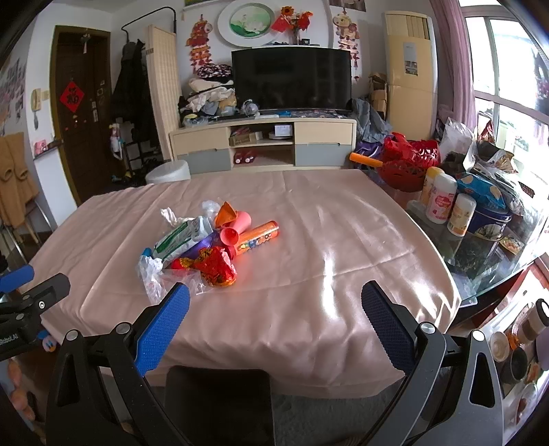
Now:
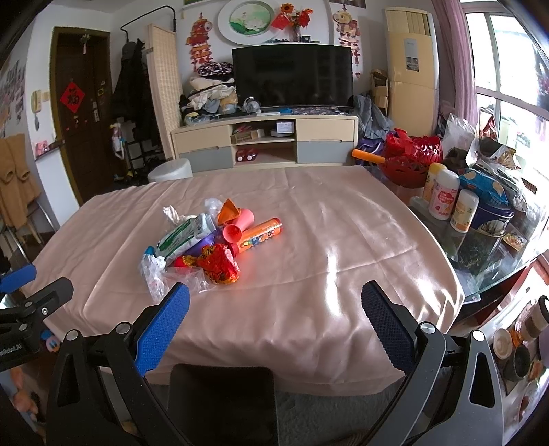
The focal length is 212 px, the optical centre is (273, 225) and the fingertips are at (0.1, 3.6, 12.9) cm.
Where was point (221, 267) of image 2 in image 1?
[218, 270]
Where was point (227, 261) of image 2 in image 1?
[224, 264]
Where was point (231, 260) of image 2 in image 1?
[228, 263]
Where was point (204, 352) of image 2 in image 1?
[200, 354]
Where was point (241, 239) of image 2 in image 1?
[238, 242]
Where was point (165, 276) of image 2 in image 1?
[162, 278]
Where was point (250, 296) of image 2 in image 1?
[247, 298]
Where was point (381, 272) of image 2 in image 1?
[377, 275]
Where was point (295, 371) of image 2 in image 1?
[291, 373]
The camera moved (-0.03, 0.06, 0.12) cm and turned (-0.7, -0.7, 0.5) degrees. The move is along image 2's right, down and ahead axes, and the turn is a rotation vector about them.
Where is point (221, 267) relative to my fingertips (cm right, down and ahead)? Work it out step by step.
In image 1: (218, 270)
Lens distortion: small
Without the rotation = (218, 270) rotated by (0.7, 0.7, -0.5) degrees = (221, 268)
Shift in y = 268 - 267 = 1 px, too small to triangulate
Estimated depth: about 25.7 cm
Right of the camera: about -6.6 cm
Down from the camera: about 5.2 cm
Offset = (right, down, depth) - fingertips = (-6.6, 5.2, 25.7) - (0.1, 3.6, 12.9) = (-6.7, 1.6, 12.8) cm
Would the fingertips close on that exact spot? no
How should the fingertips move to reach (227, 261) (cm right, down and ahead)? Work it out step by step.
In image 1: (224, 264)
Lens distortion: small
Without the rotation = (224, 264) rotated by (0.7, 0.7, -0.5) degrees = (227, 262)
Shift in y = 262 - 261 = 1 px, too small to triangulate
Estimated depth: about 25.5 cm
Right of the camera: about -5.7 cm
Down from the camera: about 4.5 cm
Offset = (right, down, depth) - fingertips = (-5.7, 4.5, 25.5) - (0.1, 3.6, 12.9) = (-5.8, 0.9, 12.6) cm
Would the fingertips close on that exact spot? no
